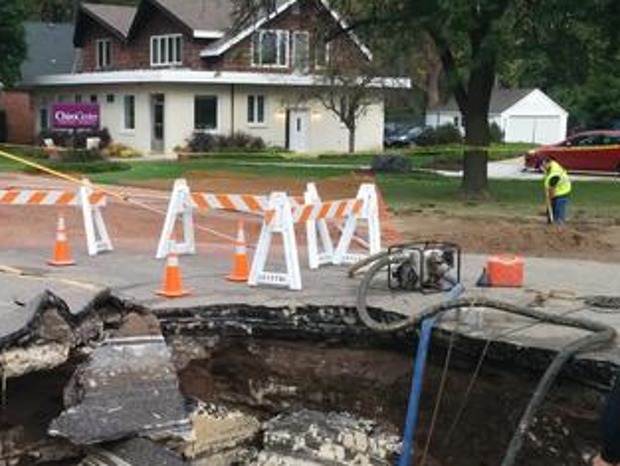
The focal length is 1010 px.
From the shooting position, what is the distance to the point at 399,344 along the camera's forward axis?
9838 millimetres

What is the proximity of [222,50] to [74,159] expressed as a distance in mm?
9319

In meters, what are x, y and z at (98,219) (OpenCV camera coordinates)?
(-3.07, -0.20, 14.40)

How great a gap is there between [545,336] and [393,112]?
4509 cm

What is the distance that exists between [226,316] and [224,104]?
35.0 meters

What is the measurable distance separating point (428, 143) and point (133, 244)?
41.9m

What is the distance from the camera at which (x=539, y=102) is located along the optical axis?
224 ft

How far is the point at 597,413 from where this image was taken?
8446mm

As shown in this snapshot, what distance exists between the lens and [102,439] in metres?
6.64

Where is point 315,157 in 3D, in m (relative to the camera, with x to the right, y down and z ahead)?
(0.23, -3.22, 43.36)

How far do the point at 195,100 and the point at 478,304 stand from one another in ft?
118

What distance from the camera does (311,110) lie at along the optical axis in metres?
47.5

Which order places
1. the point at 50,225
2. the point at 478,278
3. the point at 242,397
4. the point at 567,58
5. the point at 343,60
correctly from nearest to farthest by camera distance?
the point at 242,397 → the point at 478,278 → the point at 50,225 → the point at 567,58 → the point at 343,60

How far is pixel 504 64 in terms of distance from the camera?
25.3 m

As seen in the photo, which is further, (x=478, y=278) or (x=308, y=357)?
(x=478, y=278)

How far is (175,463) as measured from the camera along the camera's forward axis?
633cm

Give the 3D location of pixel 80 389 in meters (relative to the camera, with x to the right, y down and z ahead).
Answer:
(-1.77, 1.21, 7.62)

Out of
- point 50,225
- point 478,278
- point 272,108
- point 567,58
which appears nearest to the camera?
point 478,278

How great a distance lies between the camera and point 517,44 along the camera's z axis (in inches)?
935

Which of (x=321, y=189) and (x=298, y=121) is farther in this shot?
(x=298, y=121)

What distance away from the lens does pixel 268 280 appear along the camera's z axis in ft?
38.5

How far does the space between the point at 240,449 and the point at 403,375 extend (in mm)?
1953

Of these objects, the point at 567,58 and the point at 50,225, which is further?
the point at 567,58
